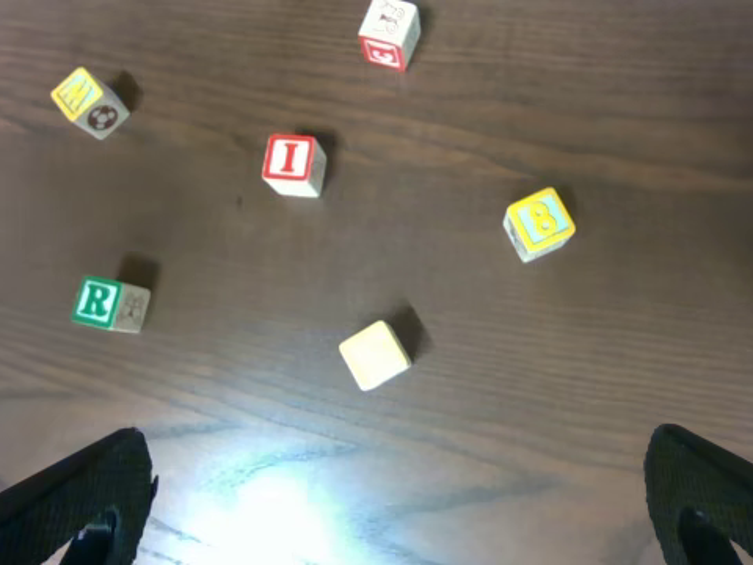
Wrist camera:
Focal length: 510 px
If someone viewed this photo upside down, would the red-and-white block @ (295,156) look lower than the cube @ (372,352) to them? yes
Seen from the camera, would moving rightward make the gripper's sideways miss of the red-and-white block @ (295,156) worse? yes
